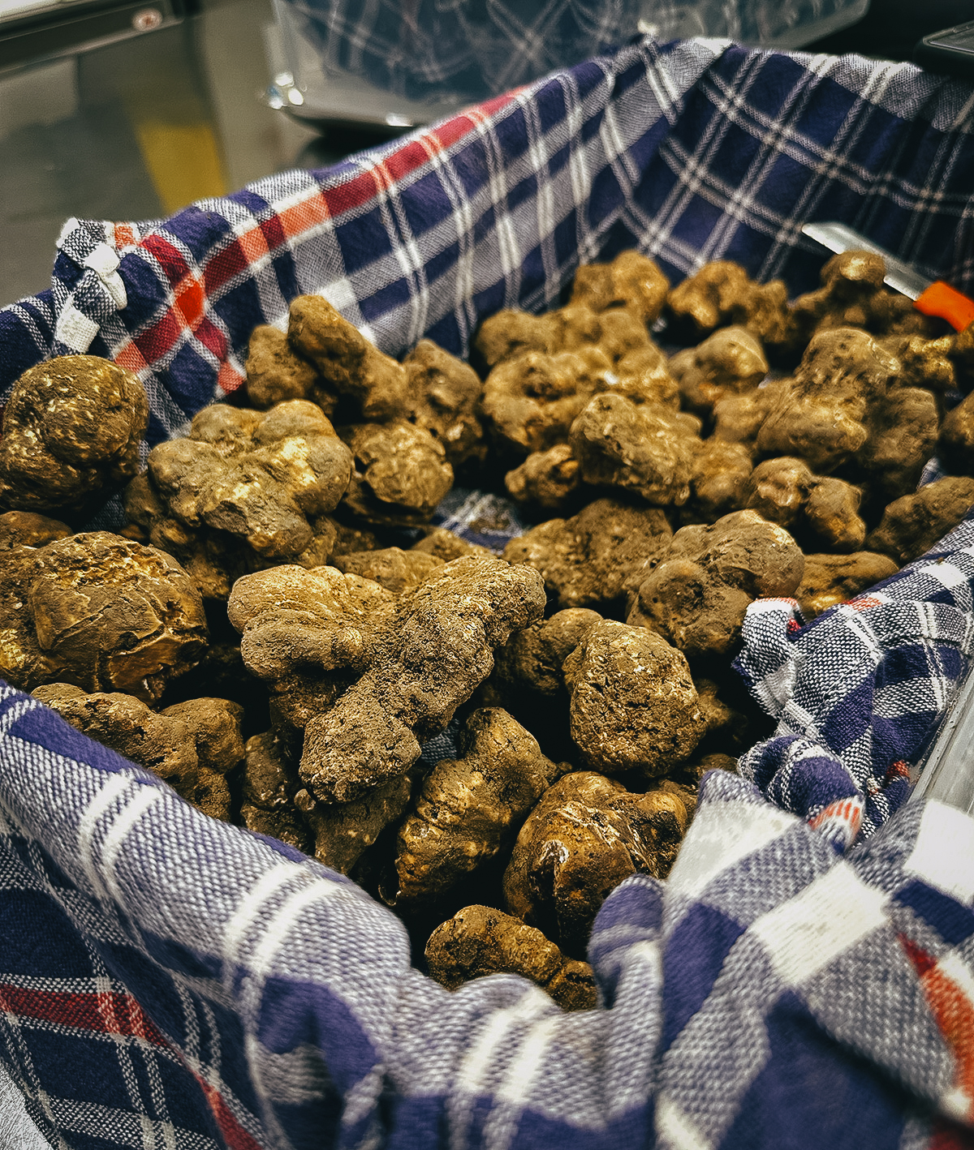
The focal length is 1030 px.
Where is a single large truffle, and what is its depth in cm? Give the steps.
Location: (418, 675)
Edge pixels: (312, 792), (515, 567)
Apparent size = sqrt((515 - 312)**2 + (792 - 567)**2) = 303 px
Physical size ~ 7.5 cm
Depth = focal length * physical size / apparent size = 1030 * 7.5 / 303 = 25.5 cm
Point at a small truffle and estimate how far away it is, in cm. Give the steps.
Location: (471, 806)
Edge pixels: (402, 903), (524, 731)
Apparent size = sqrt((524 - 402)**2 + (903 - 731)**2) = 211 px
Physical size ~ 5.3 cm
Depth = focal length * physical size / apparent size = 1030 * 5.3 / 211 = 25.9 cm
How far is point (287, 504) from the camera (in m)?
0.292
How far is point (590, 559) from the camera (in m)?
0.333
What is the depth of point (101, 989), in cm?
22.9
